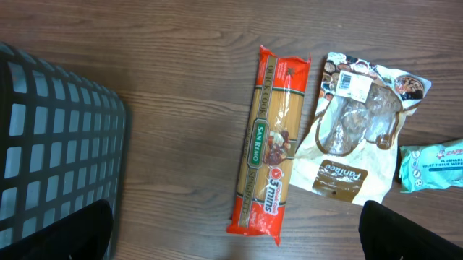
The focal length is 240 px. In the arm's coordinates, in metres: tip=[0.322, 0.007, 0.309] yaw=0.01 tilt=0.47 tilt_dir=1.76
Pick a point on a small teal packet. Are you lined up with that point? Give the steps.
Small teal packet: pixel (431, 167)
Where the gripper would land: (247, 151)
Error right in the picture ~ 0.280 m
Error up in the picture ~ -0.020 m
Picture right, in the arm's axes = (cos(yaw), sin(yaw)) = (cos(0.01), sin(0.01)) = (1.000, 0.010)
Picture up, in the arm's axes = (-sin(yaw), cos(yaw)) = (-0.010, 1.000)
Move = error right * picture right + error up * picture up = 0.280 * (1.000, 0.010) + (-0.020) * (-0.010, 1.000) = (0.280, -0.017) m
New position = tip + move = (0.322, 0.007) + (0.280, -0.017) = (0.602, -0.010) m
Distance to move = sqrt(0.280**2 + (-0.017)**2) = 0.281 m
Lined up (within 0.02 m)? 0.281 >= 0.02, so no
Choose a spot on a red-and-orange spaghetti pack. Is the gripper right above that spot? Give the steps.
Red-and-orange spaghetti pack: pixel (272, 130)
Where the gripper would land: (247, 151)
Error right in the picture ~ 0.038 m
Error up in the picture ~ 0.035 m
Picture right, in the arm's axes = (cos(yaw), sin(yaw)) = (cos(0.01), sin(0.01)) = (1.000, 0.010)
Picture up, in the arm's axes = (-sin(yaw), cos(yaw)) = (-0.010, 1.000)
Move = error right * picture right + error up * picture up = 0.038 * (1.000, 0.010) + 0.035 * (-0.010, 1.000) = (0.038, 0.035) m
New position = tip + move = (0.322, 0.007) + (0.038, 0.035) = (0.360, 0.042) m
Distance to move = sqrt(0.038**2 + 0.035**2) = 0.052 m
Lined up (within 0.02 m)? 0.052 >= 0.02, so no
